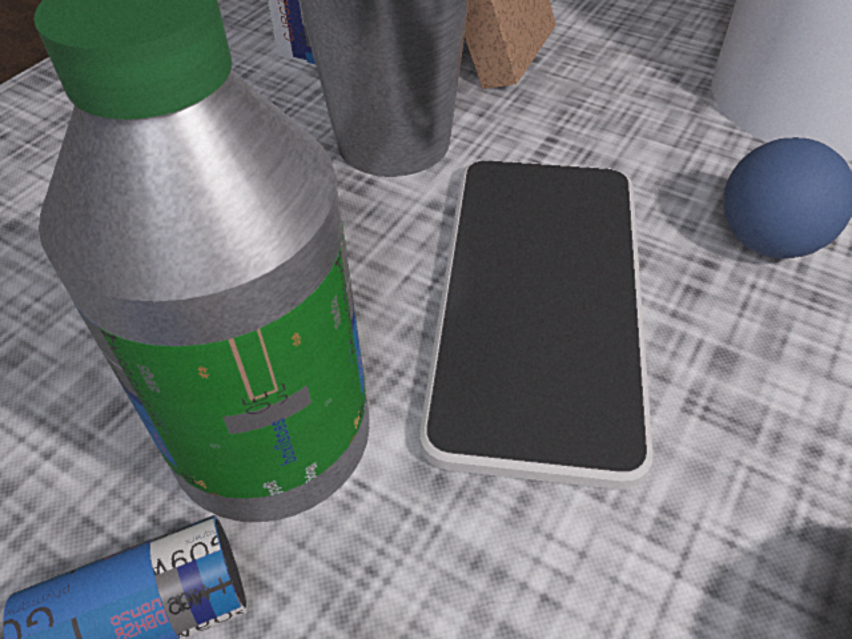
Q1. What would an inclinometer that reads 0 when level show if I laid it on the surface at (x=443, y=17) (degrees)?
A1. Approximately 84 degrees.

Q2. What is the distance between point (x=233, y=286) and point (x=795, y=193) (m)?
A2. Approximately 0.193 m.

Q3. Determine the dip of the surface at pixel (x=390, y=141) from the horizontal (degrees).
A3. Approximately 84 degrees.

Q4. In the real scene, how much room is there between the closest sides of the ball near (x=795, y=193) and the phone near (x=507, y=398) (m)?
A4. Approximately 0.031 m.

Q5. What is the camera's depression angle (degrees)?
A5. Approximately 50 degrees.

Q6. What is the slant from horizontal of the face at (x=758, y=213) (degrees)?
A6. Approximately 77 degrees.

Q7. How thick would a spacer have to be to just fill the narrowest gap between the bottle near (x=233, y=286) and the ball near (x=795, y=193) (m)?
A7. Approximately 0.144 m.

